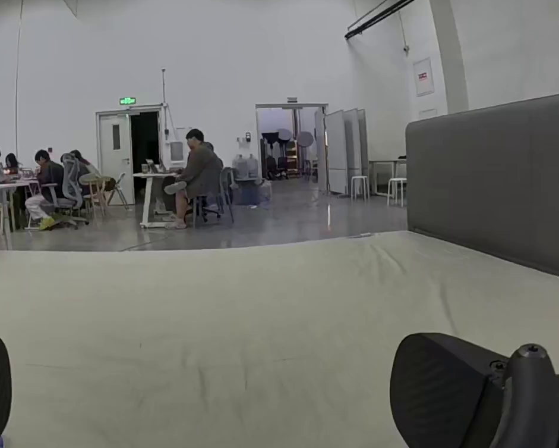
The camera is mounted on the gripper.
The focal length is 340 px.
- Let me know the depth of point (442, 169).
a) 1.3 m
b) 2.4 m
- a
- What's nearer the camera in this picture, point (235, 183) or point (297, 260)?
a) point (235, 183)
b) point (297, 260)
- b
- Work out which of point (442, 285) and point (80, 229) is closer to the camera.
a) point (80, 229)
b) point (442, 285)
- b
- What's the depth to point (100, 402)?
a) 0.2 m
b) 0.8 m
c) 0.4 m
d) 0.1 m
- c
